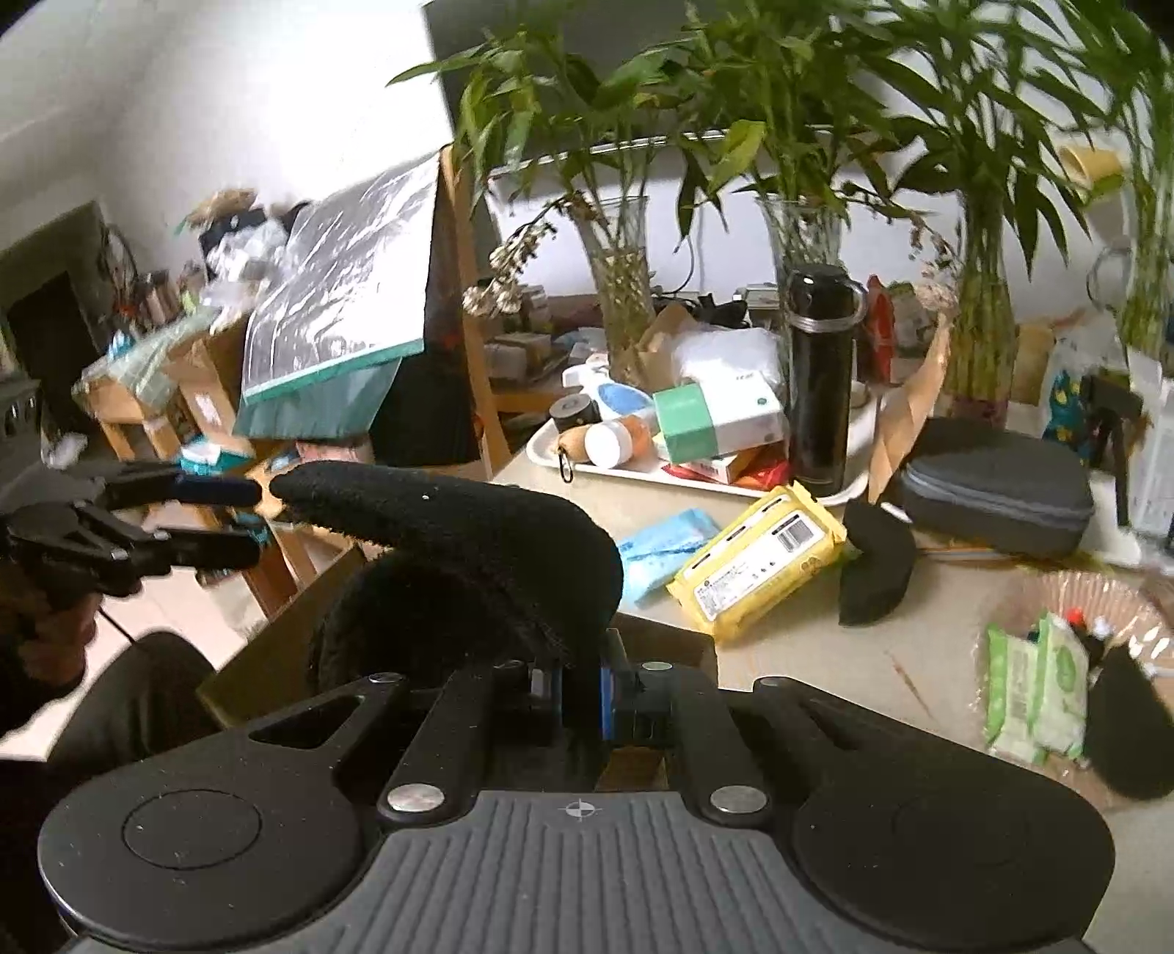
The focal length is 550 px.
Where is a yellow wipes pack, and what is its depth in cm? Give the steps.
Position in the image: (784, 538)
Endpoints: (688, 613), (825, 509)
Size in pixels = √((825 − 688)² + (613 − 509)²) = 172 px
Actual size ≈ 14.4 cm
Distance = focal length × actual size ÷ size in pixels = 550 × 14.4 ÷ 172 = 46.0 cm
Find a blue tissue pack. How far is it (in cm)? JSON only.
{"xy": [662, 548], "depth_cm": 52.8}
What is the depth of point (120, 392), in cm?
119.0
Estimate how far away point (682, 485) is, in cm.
60.5
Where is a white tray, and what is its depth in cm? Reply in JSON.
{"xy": [540, 448], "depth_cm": 73.5}
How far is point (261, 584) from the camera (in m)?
1.030
